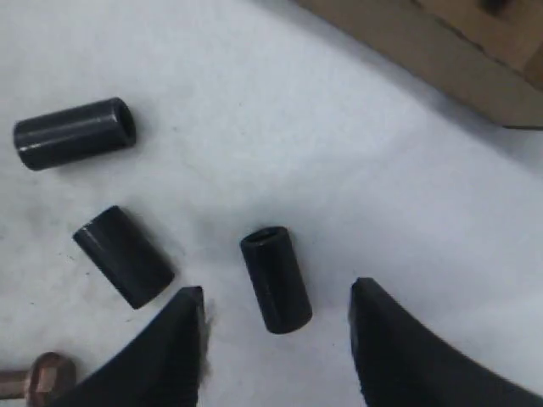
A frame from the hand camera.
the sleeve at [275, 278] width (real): 0.018 m.
